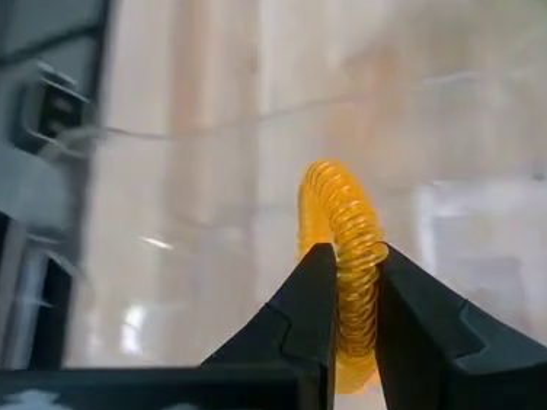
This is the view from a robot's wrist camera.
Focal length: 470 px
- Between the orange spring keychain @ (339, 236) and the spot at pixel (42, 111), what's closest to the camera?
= orange spring keychain @ (339, 236)
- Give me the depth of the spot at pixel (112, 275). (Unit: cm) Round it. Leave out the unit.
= 32
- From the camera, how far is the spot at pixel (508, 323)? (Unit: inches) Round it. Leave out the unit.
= 8
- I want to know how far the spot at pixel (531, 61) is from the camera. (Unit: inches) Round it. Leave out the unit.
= 9
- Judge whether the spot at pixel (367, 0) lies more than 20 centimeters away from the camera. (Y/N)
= Y.
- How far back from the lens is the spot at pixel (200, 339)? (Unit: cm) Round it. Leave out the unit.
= 27
